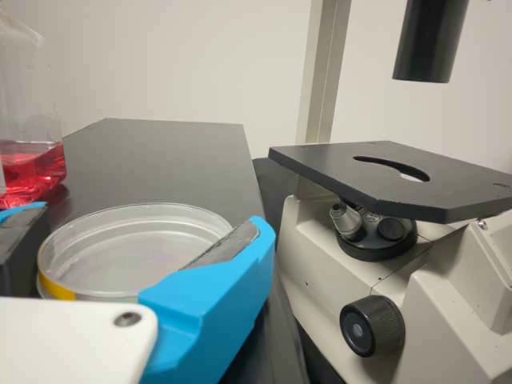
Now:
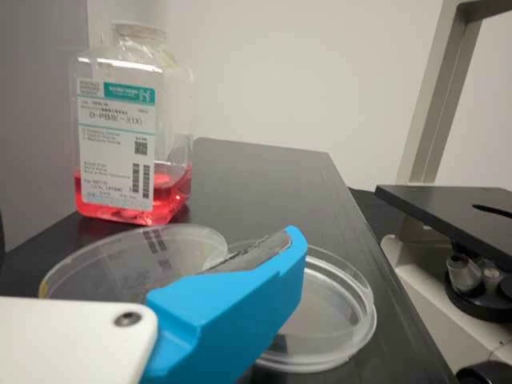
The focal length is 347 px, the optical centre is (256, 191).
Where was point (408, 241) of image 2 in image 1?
[305, 198]
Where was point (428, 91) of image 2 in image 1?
[311, 52]
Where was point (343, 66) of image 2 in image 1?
[258, 36]
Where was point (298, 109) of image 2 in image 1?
[219, 83]
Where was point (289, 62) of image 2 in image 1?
[203, 35]
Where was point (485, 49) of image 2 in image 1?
[388, 13]
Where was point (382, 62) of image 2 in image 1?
[295, 31]
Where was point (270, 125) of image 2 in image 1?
[192, 102]
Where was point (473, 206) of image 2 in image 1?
[354, 158]
